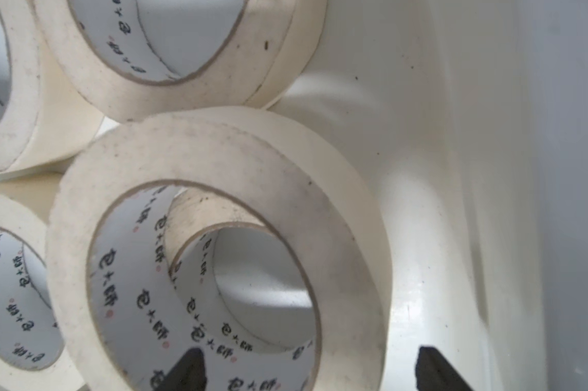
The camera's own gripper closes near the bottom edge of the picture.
**Question:** Tell me how to nudge the arm so it's aiming right at the top roll at (210,150).
[A] right 1.1 in / up 2.1 in [B] left 1.1 in / up 2.1 in [C] left 1.1 in / down 2.1 in [D] right 1.1 in / down 2.1 in
**Answer:** [B]

**Question:** fingertips—the roll beneath at (210,212) distance?
[A] 1.5 in [B] 4.7 in [C] 2.7 in
**Answer:** [C]

